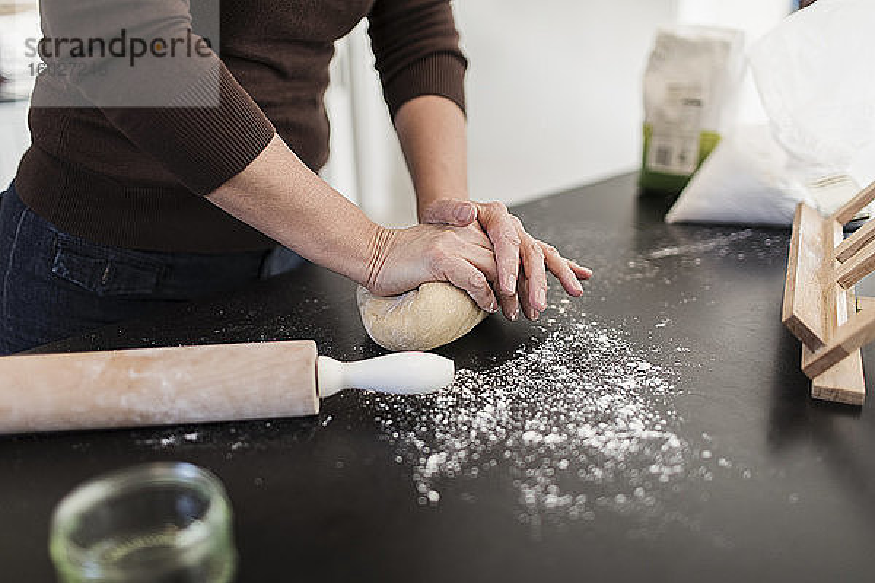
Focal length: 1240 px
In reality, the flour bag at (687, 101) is 0.116 meters wide.
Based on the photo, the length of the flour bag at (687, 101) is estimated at 0.212 meters.
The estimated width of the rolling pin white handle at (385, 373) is 0.026 meters.
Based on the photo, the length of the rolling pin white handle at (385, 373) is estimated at 0.103 meters.
